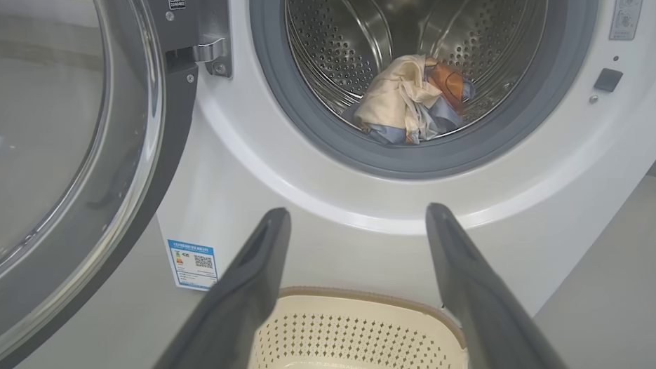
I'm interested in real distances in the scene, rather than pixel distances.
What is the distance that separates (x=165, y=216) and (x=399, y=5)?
506 millimetres

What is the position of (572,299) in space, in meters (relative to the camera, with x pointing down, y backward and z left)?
(0.230, -0.637, -0.481)

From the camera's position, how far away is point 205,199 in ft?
1.48

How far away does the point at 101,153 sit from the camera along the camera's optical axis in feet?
0.82

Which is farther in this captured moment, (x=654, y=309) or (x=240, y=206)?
(x=654, y=309)

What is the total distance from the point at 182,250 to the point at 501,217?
0.44 m

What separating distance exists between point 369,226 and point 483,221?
5.69 inches

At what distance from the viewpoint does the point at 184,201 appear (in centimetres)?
45.9

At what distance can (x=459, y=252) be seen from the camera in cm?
8.0

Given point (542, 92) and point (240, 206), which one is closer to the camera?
point (542, 92)

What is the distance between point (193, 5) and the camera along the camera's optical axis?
28.6 centimetres

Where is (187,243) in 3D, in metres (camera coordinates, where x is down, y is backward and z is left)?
(0.082, -0.510, 0.193)

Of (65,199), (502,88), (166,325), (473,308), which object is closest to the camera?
(473,308)

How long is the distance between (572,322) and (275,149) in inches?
24.39

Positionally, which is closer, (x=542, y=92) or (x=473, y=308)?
(x=473, y=308)

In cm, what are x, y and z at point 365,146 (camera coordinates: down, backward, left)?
(-4.5, -41.0, -4.6)

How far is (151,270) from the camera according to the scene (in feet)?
2.04

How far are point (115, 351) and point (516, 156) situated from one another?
593 millimetres

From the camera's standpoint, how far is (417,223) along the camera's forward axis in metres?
0.45

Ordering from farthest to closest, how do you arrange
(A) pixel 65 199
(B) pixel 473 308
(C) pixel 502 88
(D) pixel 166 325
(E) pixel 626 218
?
1. (E) pixel 626 218
2. (D) pixel 166 325
3. (C) pixel 502 88
4. (A) pixel 65 199
5. (B) pixel 473 308

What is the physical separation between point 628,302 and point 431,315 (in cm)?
51.6

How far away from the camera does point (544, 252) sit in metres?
0.43

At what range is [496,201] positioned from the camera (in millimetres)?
409
